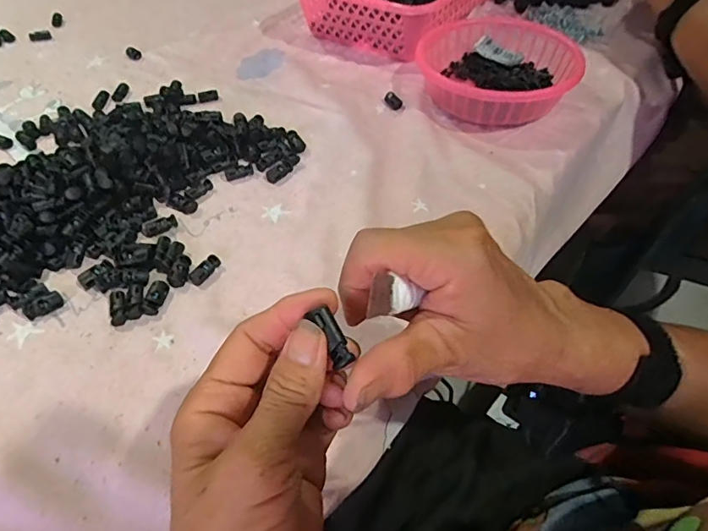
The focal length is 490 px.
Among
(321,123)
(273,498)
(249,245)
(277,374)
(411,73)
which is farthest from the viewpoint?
(411,73)

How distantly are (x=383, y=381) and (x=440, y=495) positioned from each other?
180mm

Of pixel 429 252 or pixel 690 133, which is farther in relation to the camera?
pixel 690 133

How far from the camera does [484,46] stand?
0.577 metres

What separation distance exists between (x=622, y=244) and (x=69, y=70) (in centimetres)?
73.0

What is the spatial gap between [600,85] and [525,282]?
414 millimetres

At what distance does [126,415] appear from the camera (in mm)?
316

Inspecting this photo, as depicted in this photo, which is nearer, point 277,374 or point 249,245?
point 277,374

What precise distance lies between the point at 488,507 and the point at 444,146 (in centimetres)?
32.2

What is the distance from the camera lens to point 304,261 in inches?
15.82

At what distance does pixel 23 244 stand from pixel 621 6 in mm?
769

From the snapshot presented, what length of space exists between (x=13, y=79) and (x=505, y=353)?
663mm

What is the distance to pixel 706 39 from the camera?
19.48 inches

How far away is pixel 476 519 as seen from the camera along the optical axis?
0.317 meters

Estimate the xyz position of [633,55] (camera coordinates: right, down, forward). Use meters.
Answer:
(0.337, -0.255, 0.611)

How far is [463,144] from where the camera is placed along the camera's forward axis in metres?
0.492

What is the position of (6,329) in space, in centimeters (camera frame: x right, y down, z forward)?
(-25.8, 4.7, 35.4)

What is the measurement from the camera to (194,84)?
0.579 m

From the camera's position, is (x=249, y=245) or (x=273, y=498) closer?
(x=273, y=498)

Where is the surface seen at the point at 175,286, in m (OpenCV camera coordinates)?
(-0.141, 0.016, 0.382)

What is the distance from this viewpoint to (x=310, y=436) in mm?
233

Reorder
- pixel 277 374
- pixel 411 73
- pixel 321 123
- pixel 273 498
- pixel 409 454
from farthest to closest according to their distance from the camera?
pixel 411 73 > pixel 321 123 > pixel 409 454 > pixel 277 374 > pixel 273 498

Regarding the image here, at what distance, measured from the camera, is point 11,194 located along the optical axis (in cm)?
40.2
